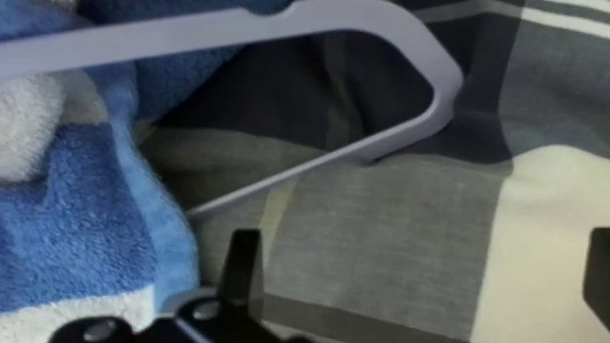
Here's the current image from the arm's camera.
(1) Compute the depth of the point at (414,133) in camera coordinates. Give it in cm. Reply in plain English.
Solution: The camera sees the point at (414,133) at a depth of 22.4 cm.
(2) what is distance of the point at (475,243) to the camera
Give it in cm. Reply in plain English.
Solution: The distance from the camera to the point at (475,243) is 18.5 cm.
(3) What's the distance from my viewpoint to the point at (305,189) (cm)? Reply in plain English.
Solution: Relative to the camera, the point at (305,189) sits at a depth of 21.0 cm.
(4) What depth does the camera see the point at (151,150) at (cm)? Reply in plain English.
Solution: From where the picture was taken, the point at (151,150) is about 23.9 cm away.
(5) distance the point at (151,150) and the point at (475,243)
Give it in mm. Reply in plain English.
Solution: The distance separating the point at (151,150) and the point at (475,243) is roughly 129 mm.
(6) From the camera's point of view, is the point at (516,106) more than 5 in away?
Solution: Yes.
